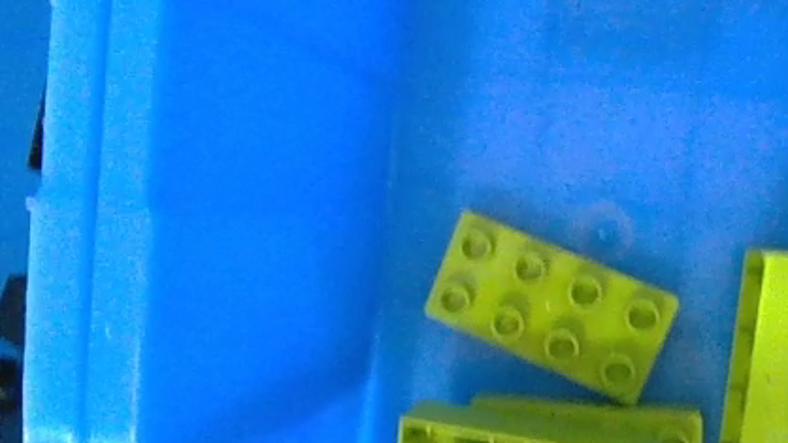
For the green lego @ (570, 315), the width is 31 millimeters.
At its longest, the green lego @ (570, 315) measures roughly 63 millimeters.
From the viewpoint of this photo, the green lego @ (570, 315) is 201 millimeters away.
